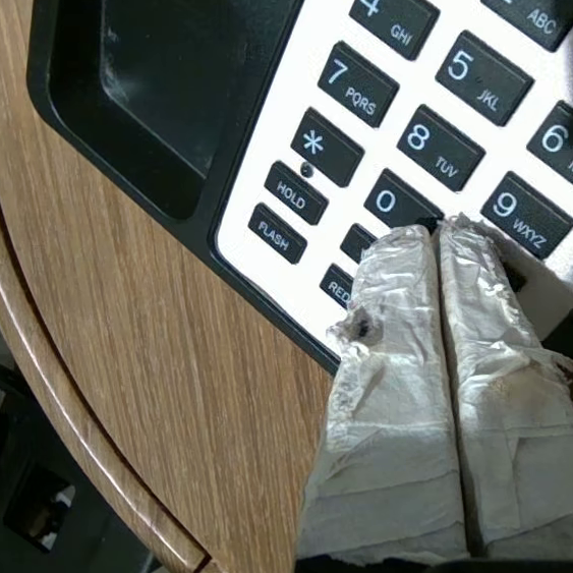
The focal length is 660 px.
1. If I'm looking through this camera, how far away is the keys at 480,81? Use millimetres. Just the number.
111
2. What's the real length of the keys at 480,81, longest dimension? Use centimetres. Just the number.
1.5
